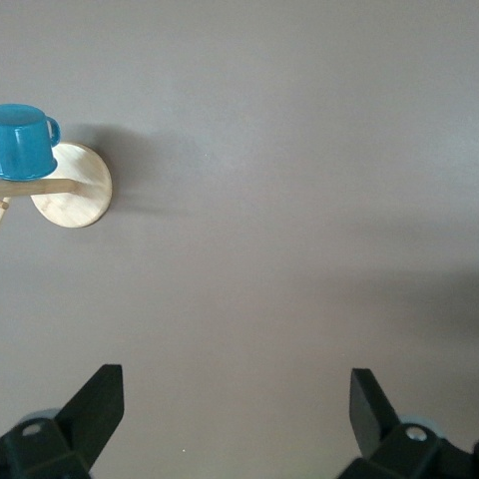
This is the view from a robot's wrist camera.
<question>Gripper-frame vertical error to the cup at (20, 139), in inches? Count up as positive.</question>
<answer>6.2</answer>
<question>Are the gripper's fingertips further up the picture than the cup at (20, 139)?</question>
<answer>no</answer>
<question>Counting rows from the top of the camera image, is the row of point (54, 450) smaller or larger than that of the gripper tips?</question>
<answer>larger</answer>
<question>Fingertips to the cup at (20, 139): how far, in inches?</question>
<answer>16.6</answer>
